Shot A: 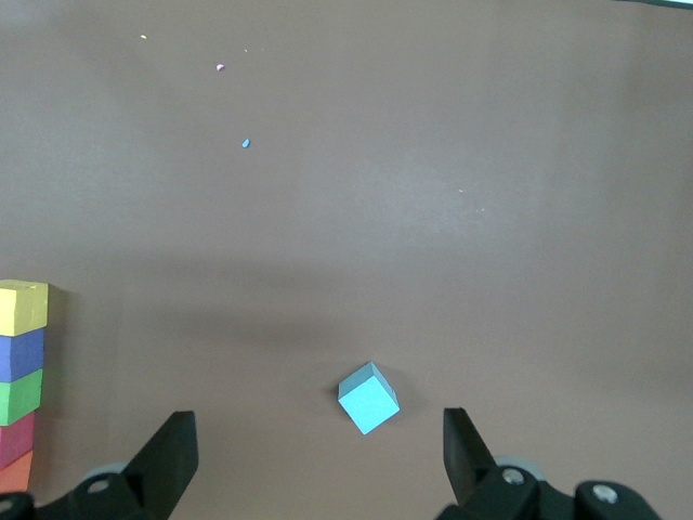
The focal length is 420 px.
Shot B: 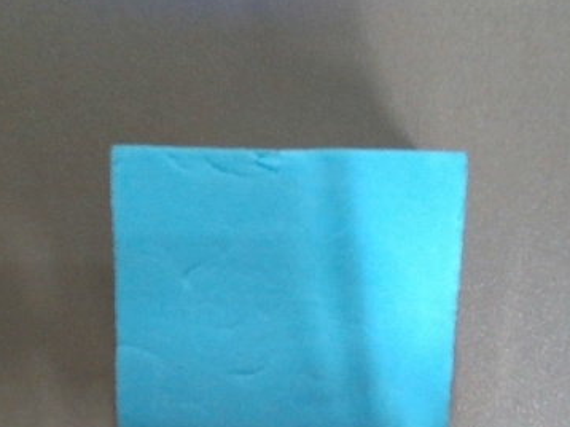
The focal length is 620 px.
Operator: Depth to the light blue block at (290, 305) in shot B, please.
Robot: about 108 millimeters
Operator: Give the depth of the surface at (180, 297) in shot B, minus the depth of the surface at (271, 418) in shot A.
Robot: -497 millimeters
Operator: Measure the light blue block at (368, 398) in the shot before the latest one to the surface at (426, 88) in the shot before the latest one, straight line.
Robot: about 422 millimeters
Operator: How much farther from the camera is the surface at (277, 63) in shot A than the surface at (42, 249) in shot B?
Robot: 397 millimeters
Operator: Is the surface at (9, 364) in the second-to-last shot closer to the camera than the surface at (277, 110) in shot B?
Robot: no
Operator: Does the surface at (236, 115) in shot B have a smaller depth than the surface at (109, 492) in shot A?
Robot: no
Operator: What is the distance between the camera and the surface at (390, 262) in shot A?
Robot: about 589 millimeters
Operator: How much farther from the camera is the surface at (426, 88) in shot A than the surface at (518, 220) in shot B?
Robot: 412 millimeters
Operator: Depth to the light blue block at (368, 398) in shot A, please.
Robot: about 542 millimeters
